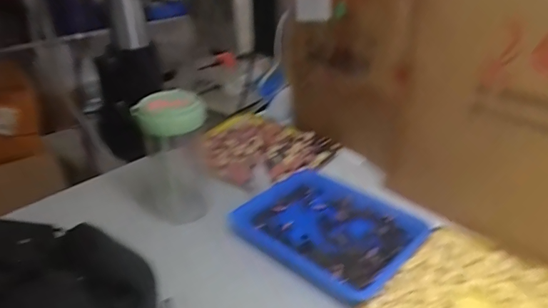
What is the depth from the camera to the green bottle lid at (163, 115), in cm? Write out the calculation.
Opposite edges: (133, 117), (206, 105)
True size across the view ≈ 9.4 cm
Size in pixels = √((206 - 133)² + (117 - 105)²) = 74 px
Focal length ≈ 410 px
Distance = focal length · true size / size in pixels = 410 · 9.4 / 74 = 52.1 cm
